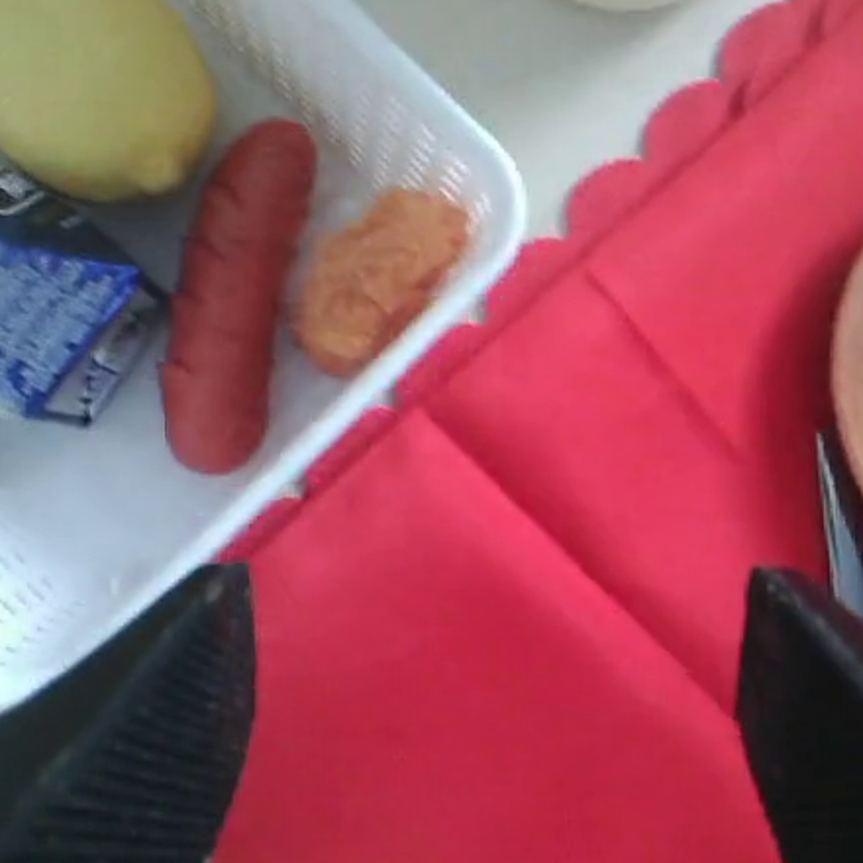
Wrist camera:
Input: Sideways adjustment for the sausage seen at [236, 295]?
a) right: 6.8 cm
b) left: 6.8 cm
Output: b
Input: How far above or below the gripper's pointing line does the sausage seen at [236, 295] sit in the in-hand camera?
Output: Up: 0.5 cm
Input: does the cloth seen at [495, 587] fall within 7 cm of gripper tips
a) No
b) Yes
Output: a
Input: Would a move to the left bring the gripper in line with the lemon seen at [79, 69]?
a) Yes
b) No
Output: a
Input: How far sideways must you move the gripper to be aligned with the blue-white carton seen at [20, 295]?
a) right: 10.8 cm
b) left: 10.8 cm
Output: b
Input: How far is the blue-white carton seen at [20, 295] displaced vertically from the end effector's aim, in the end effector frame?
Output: Up: 1.3 cm
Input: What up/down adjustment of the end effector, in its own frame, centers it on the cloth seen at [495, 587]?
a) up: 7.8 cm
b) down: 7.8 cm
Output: b
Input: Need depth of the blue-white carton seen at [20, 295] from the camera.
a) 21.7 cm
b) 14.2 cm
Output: a
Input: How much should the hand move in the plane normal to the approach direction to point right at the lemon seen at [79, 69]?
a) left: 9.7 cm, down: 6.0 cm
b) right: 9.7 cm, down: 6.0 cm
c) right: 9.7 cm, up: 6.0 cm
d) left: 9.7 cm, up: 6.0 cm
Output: d
